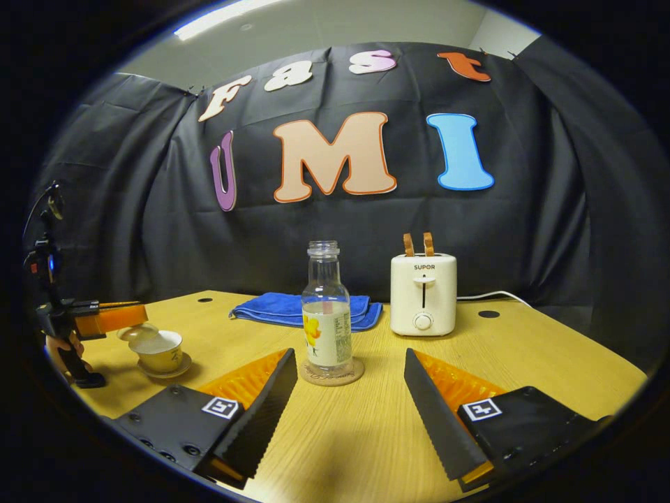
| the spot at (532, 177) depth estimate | 36.0 cm |
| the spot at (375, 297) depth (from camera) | 53.9 cm |
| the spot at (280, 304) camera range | 50.5 cm |
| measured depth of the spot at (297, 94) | 55.7 cm |
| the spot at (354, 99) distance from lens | 49.9 cm |
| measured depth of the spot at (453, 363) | 21.7 cm |
